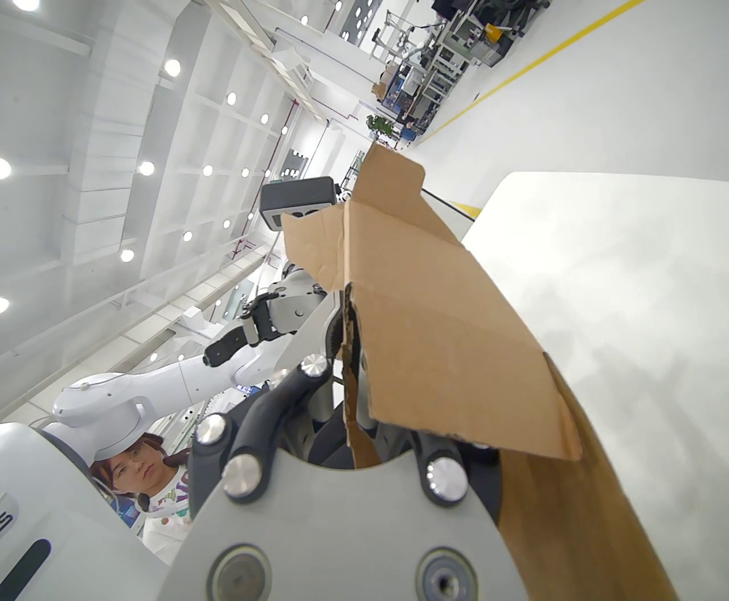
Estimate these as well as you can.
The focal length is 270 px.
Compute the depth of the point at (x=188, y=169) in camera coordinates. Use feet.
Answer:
It's about 14.6 feet away.
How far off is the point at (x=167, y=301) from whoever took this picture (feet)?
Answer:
Roughly 16.9 feet.
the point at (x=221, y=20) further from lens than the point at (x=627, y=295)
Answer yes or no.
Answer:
yes
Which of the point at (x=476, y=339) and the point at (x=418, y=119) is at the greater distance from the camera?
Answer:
The point at (x=418, y=119), I'd say.
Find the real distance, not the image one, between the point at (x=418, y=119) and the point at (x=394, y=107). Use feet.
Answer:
1.5 feet
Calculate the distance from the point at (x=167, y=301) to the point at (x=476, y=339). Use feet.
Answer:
Roughly 20.8 feet in a straight line.
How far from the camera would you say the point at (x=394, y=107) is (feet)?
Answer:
15.2 feet.
